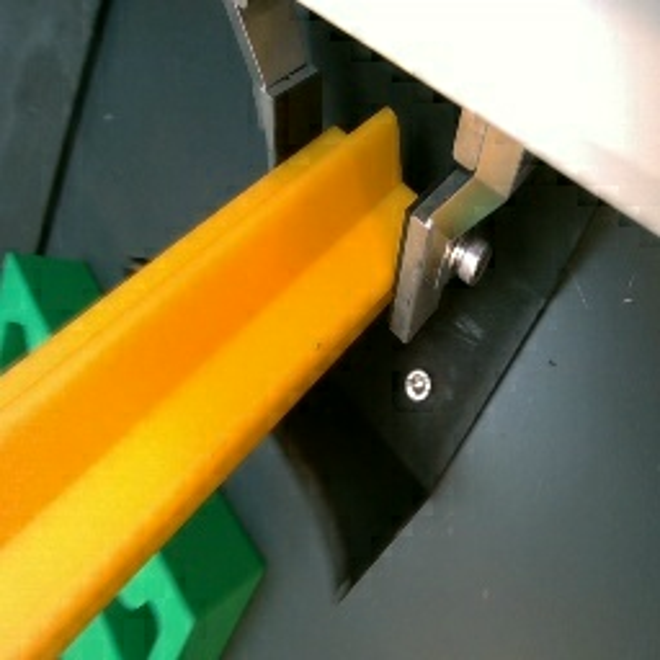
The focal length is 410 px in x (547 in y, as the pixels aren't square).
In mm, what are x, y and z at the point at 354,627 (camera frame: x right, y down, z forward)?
(15, 104, 188)

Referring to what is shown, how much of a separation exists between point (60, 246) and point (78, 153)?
60 mm

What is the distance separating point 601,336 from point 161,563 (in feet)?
0.64

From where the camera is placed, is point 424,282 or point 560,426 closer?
point 424,282

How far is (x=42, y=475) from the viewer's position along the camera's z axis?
97 mm

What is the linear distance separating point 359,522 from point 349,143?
9.4 centimetres

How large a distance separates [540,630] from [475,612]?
0.074 feet

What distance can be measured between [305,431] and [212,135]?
16.0 centimetres

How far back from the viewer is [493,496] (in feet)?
0.51

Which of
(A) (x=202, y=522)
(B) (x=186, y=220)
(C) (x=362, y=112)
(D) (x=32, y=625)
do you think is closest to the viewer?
(D) (x=32, y=625)

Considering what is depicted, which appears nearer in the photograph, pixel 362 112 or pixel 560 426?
pixel 560 426

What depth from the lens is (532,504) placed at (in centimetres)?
14.9

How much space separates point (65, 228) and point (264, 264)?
11.21 inches

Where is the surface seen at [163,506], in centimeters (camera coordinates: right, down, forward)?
(-4.0, 3.3, 10.2)

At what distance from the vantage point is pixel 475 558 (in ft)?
0.52

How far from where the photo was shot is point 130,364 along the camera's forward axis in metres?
0.10

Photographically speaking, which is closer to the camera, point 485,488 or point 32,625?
point 32,625

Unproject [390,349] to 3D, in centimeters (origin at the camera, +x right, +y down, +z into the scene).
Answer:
(2.9, 0.5, 17.0)

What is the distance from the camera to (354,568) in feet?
0.36

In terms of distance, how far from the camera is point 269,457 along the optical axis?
8.45 inches

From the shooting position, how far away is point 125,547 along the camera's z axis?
0.10 meters

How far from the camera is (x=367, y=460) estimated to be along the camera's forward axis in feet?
0.50

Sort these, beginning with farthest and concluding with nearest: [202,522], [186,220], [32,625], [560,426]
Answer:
[186,220], [202,522], [560,426], [32,625]
